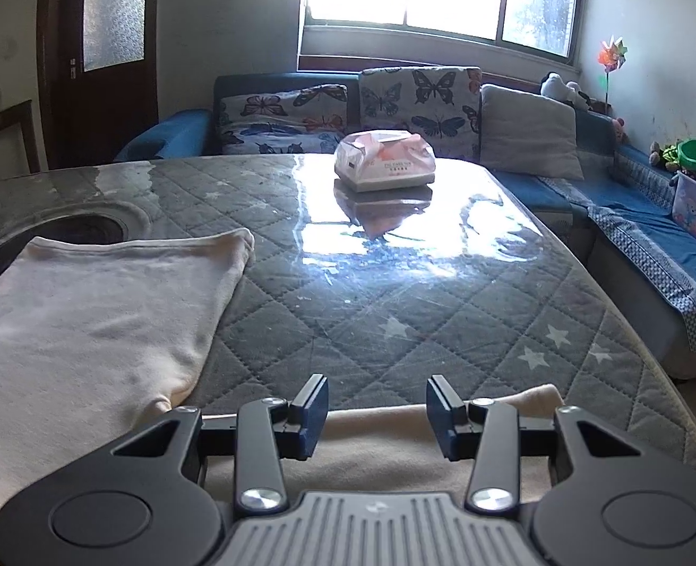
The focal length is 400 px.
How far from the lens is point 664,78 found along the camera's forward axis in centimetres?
151.4

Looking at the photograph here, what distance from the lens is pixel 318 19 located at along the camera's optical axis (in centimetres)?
224.0

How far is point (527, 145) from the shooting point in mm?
1763

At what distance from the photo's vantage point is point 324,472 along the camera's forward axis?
0.180 metres

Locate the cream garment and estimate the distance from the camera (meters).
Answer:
[85, 314], 0.262 meters

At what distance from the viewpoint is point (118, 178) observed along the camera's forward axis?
54.1 cm

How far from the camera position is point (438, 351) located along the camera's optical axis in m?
0.258

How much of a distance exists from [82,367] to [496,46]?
296.5cm

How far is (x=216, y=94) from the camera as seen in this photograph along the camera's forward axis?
1.733 meters

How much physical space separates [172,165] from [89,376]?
464 millimetres

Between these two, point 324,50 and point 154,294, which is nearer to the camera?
point 154,294

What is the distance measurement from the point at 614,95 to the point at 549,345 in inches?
107.70

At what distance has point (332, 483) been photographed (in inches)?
6.90

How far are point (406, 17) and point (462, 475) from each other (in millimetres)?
2891

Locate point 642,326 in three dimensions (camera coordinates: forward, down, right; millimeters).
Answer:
(1149, 159, 1078)

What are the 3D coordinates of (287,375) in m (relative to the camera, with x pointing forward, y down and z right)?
(0.235, 0.056, -0.037)

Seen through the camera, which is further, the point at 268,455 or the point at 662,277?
the point at 662,277

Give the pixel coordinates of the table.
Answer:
[430, 293]

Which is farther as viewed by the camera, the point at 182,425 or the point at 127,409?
the point at 127,409

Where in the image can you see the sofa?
[281, 118]
